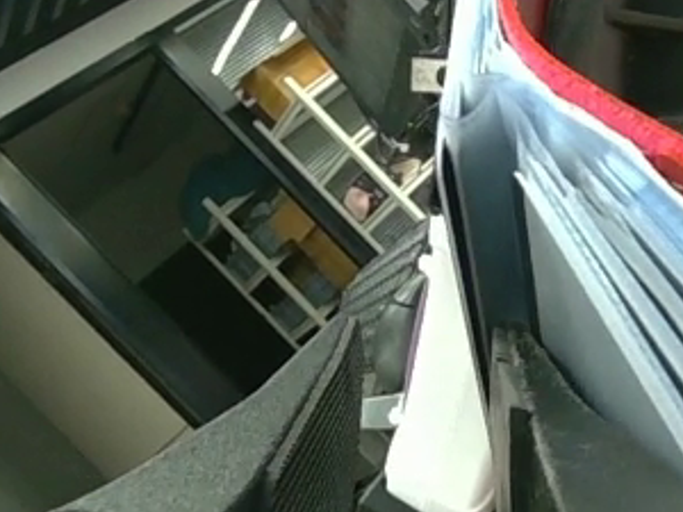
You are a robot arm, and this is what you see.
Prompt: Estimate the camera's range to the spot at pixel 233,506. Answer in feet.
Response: about 0.3 ft

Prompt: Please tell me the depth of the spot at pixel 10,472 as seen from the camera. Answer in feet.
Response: about 14.4 ft

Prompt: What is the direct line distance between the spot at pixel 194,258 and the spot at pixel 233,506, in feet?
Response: about 14.2 ft

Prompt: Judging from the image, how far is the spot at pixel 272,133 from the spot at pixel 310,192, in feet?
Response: about 1.0 ft

